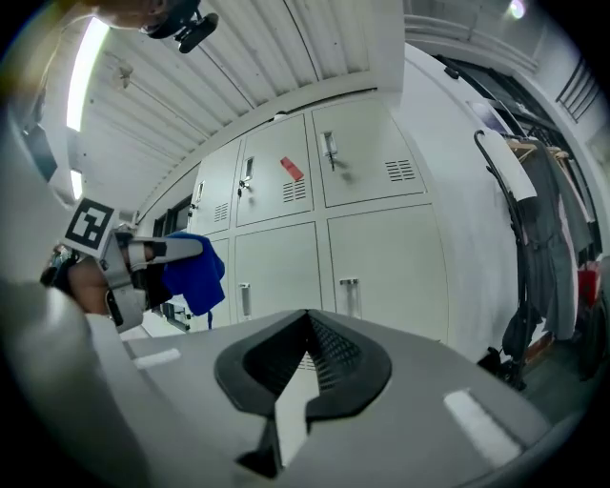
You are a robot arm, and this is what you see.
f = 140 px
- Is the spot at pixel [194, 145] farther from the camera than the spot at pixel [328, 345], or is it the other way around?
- The spot at pixel [194, 145].
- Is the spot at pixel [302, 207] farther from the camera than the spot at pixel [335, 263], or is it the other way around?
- The spot at pixel [302, 207].
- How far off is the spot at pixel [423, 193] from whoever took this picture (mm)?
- 285 mm.
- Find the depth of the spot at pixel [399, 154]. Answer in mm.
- 317 mm.
